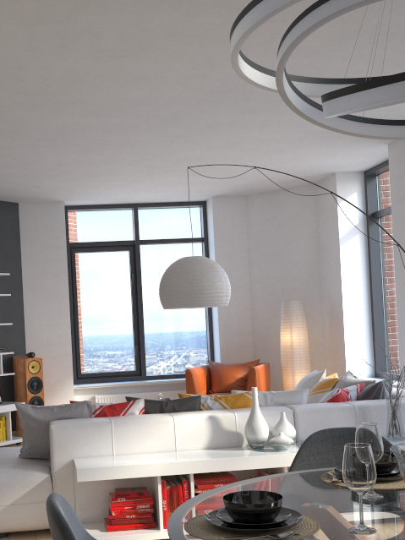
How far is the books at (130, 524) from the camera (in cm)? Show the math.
Edge pixels: (105, 524), (155, 523)
Actual size: about 31.4 cm
Size in pixels = sqrt((155 - 105)^2 + (524 - 523)^2) = 50 px
Focal length: about 750 px
Distance from the camera = focal length * actual size / size in pixels = 750 * 31.4 / 50 = 471.0 cm
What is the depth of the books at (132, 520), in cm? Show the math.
Edge pixels: (105, 521), (154, 518)
Actual size: about 30.6 cm
Size in pixels = sqrt((154 - 105)^2 + (521 - 518)^2) = 49 px
Distance from the camera = focal length * actual size / size in pixels = 750 * 30.6 / 49 = 468.4 cm
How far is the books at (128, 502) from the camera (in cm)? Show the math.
Edge pixels: (109, 503), (153, 501)
Actual size: about 27.9 cm
Size in pixels = sqrt((153 - 109)^2 + (503 - 501)^2) = 44 px
Distance from the camera = focal length * actual size / size in pixels = 750 * 27.9 / 44 = 475.6 cm
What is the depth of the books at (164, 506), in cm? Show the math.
Edge pixels: (163, 477), (166, 529)
Actual size: about 32.6 cm
Size in pixels = sqrt((166 - 163)^2 + (529 - 477)^2) = 52 px
Distance from the camera = focal length * actual size / size in pixels = 750 * 32.6 / 52 = 470.2 cm
